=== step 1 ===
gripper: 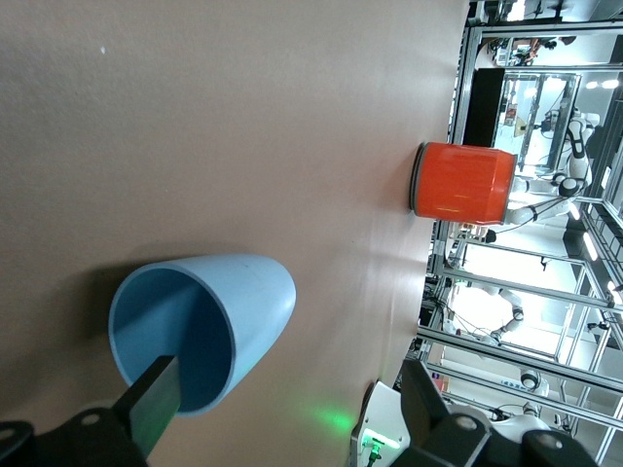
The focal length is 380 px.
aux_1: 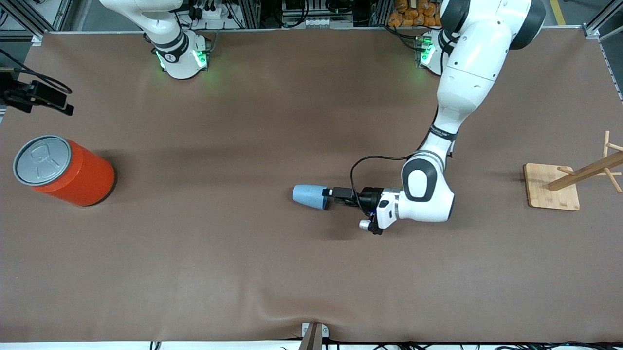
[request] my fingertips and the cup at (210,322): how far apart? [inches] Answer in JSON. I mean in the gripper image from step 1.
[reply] {"answer_in": 3.9}
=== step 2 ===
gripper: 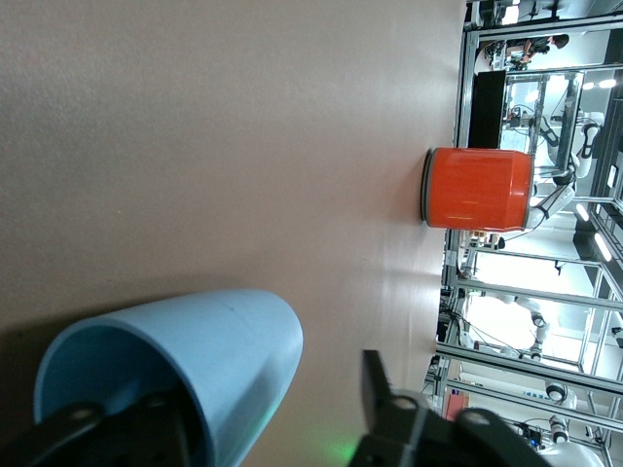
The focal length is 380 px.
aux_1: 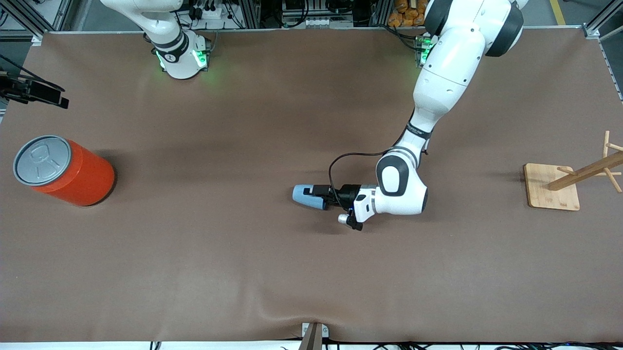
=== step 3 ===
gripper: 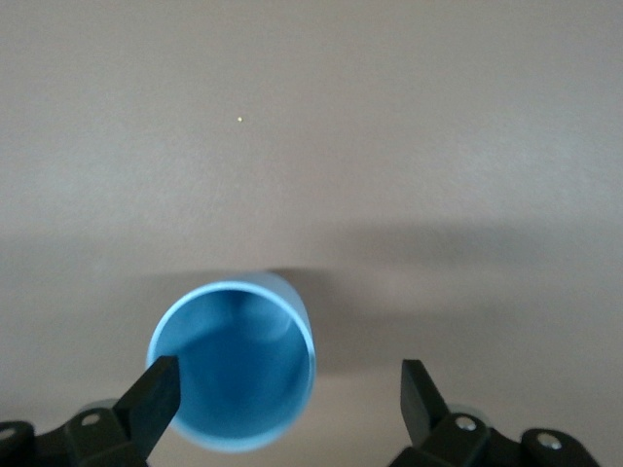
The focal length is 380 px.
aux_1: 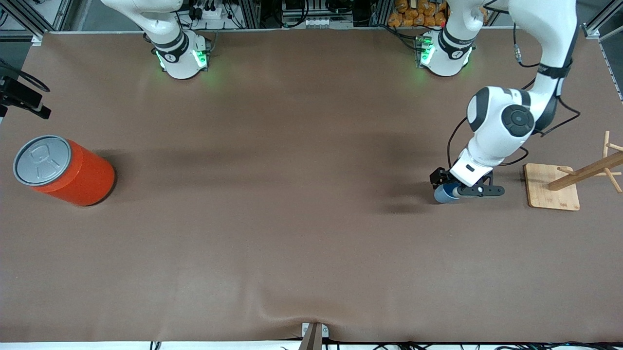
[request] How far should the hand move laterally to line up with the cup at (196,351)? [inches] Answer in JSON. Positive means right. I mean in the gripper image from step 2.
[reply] {"right_in": -1.1}
